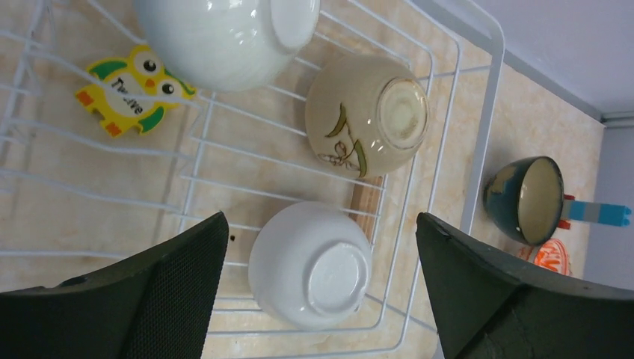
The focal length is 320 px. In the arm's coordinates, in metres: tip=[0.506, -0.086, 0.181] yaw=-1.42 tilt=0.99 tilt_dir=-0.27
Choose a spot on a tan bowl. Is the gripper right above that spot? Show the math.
Tan bowl: at (366, 100)
Where the gripper would land: (227, 200)
Offset right in the picture ≈ 0.081 m
Offset up in the picture ≈ 0.080 m
Picture right, in the arm's axes = (cos(yaw), sin(yaw)) = (cos(-1.42), sin(-1.42)) = (0.150, -0.989)
Picture up, in the arm's axes = (-sin(yaw), cos(yaw)) = (0.989, 0.150)
Move = offset right × picture right + offset up × picture up = 0.081 × (0.150, -0.989) + 0.080 × (0.989, 0.150) = (0.091, -0.068) m
New position = tip + move = (0.506, -0.086) + (0.091, -0.068) = (0.597, -0.154) m
Distance to move = √(0.091² + (-0.068)²) = 0.114 m
Lined up (within 0.02 m)? 0.114 ≥ 0.02, so no
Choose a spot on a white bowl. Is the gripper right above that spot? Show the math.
White bowl: at (311, 253)
Where the gripper would land: (227, 200)
Offset right in the picture ≈ 0.042 m
Offset up in the picture ≈ -0.037 m
Picture right, in the arm's axes = (cos(yaw), sin(yaw)) = (cos(-1.42), sin(-1.42)) = (0.150, -0.989)
Picture up, in the arm's axes = (-sin(yaw), cos(yaw)) = (0.989, 0.150)
Move = offset right × picture right + offset up × picture up = 0.042 × (0.150, -0.989) + (-0.037) × (0.989, 0.150) = (-0.030, -0.047) m
New position = tip + move = (0.506, -0.086) + (-0.030, -0.047) = (0.476, -0.133) m
Distance to move = √((-0.030)² + (-0.047)²) = 0.056 m
Lined up (within 0.02 m)? 0.056 ≥ 0.02, so no
